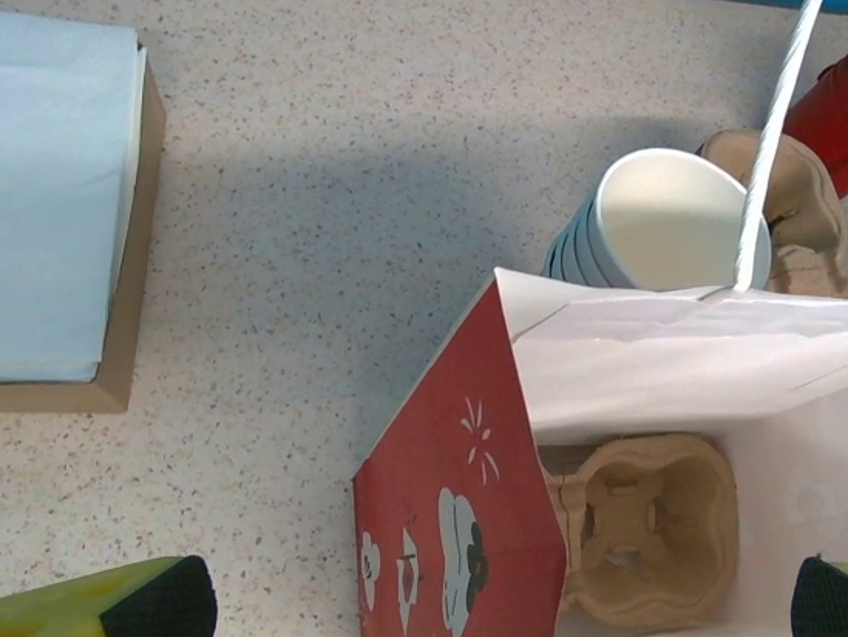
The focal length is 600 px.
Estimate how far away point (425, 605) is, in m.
0.191
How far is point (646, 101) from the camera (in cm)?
53.4
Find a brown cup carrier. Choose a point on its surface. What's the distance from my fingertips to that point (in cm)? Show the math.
Where the fingertips would meet: at (502, 591), depth ≈ 9.3 cm
Brown cup carrier: at (646, 510), depth ≈ 38.3 cm
Ahead = object depth - fingertip depth = 38.3 - 9.3 = 29.0 cm
Right of the fingertips ≈ 9.6 cm
Down from the fingertips ≈ 5.6 cm
Straight-line distance = √(ahead² + right² + down²) = √(29.0² + 9.6² + 5.6²) = 31.1 cm
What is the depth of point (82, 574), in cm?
30.4
